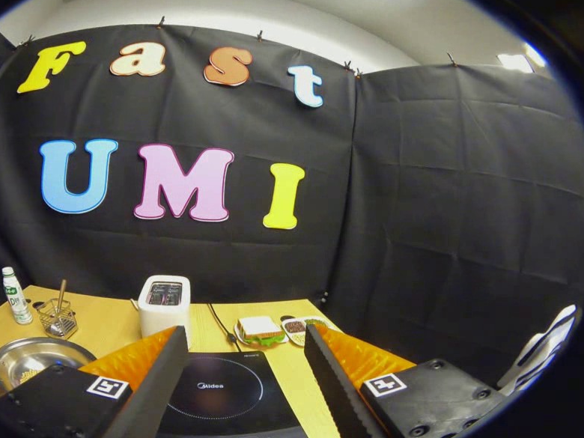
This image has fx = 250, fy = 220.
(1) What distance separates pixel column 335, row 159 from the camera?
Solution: about 1111 mm
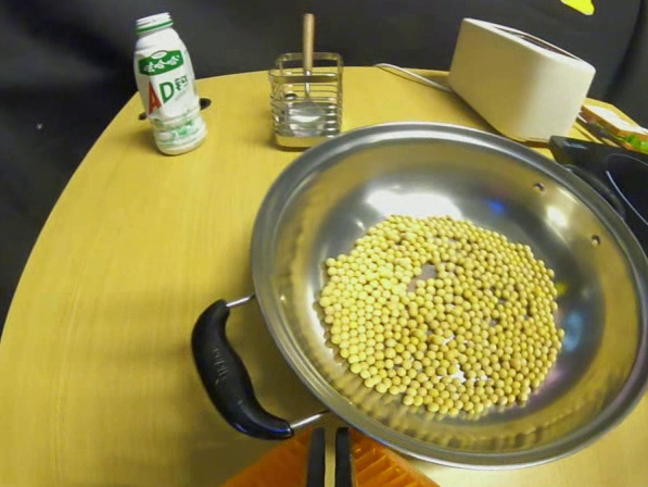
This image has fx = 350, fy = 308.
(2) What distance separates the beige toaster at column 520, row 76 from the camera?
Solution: about 344 mm
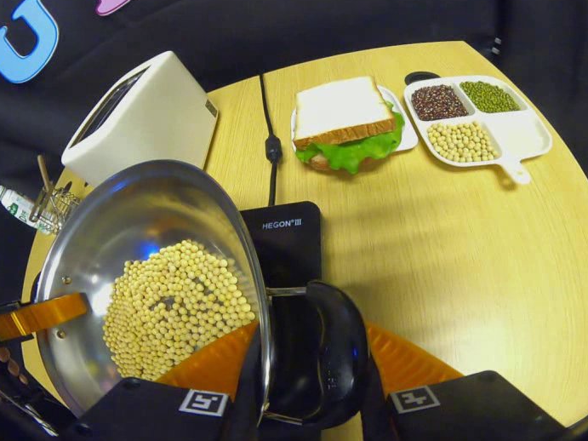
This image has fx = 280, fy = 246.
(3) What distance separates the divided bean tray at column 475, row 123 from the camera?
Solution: about 227 mm
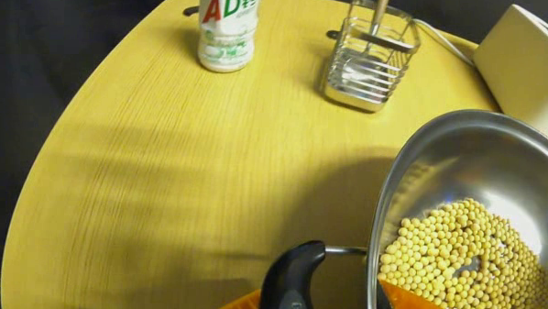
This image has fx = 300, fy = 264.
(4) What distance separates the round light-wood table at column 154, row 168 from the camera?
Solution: about 234 mm
